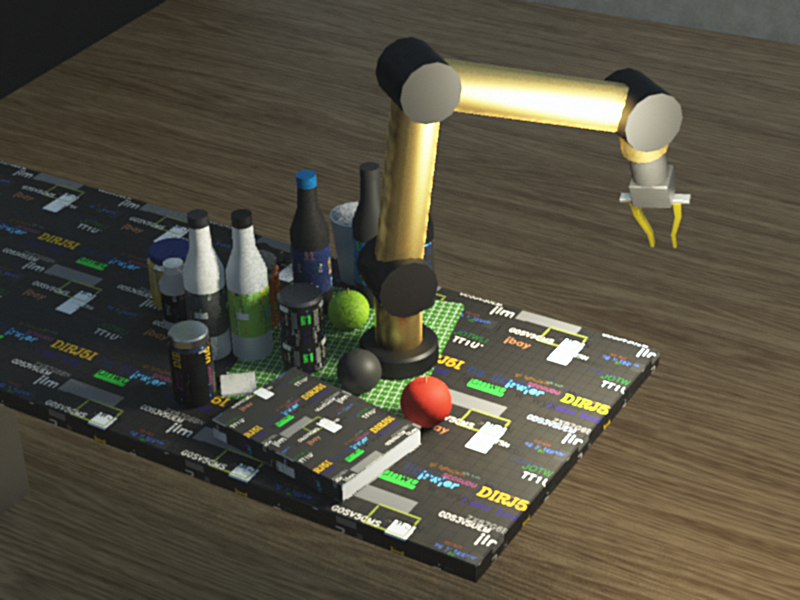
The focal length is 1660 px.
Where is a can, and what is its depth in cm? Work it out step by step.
Position in the image: (302, 327)
Endpoints: (299, 283), (304, 371)
Span in the image = √((304 − 299)² + (371 − 283)²) = 88 px
True span ≈ 12.9 cm
Distance from the camera = focal length × true span ÷ span in the image = 1660 × 12.9 ÷ 88 = 243.3 cm
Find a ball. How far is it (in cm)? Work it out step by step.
Position in the image: (358, 371)
Endpoints: (336, 371), (380, 371)
Span in the image = 380 − 336 = 44 px
True span ≈ 6.2 cm
Distance from the camera = focal length × true span ÷ span in the image = 1660 × 6.2 ÷ 44 = 233.9 cm
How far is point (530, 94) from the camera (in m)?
2.247
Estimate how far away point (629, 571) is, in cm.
325.6
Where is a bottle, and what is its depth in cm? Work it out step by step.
Position in the image: (248, 293)
Endpoints: (227, 286), (267, 283)
Span in the image = √((267 − 227)² + (286 − 283)²) = 40 px
True span ≈ 5.8 cm
Distance from the camera = focal length × true span ÷ span in the image = 1660 × 5.8 ÷ 40 = 240.7 cm
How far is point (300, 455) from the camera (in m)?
2.206
